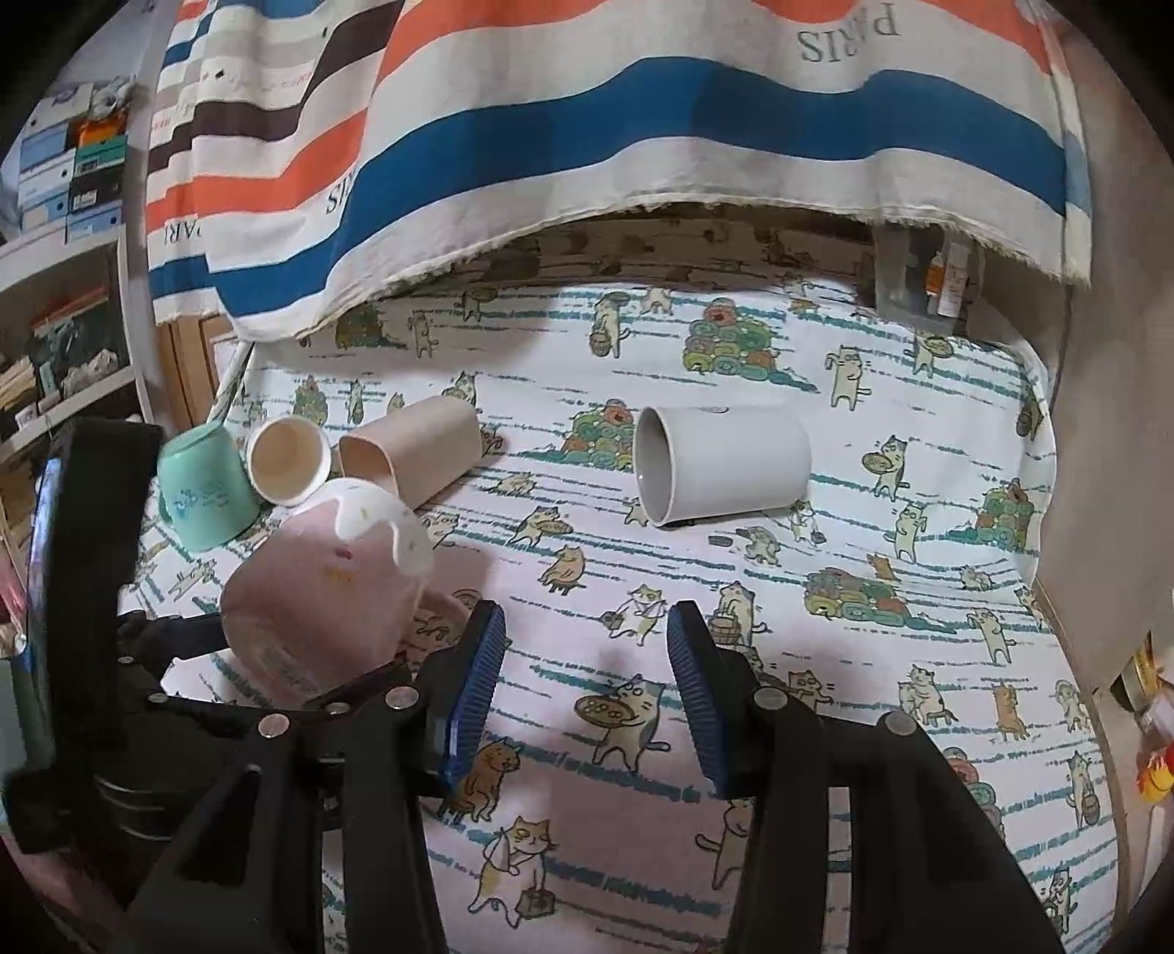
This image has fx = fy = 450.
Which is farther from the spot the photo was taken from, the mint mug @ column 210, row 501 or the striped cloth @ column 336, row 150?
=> The striped cloth.
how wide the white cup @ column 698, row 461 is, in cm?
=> I'd put it at 7.0 cm.
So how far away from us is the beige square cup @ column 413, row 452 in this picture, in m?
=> 0.303 m, roughly.
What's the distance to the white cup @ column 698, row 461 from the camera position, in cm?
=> It's 26.5 cm away.
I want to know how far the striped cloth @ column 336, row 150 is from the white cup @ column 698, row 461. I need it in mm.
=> About 481 mm, straight-line.
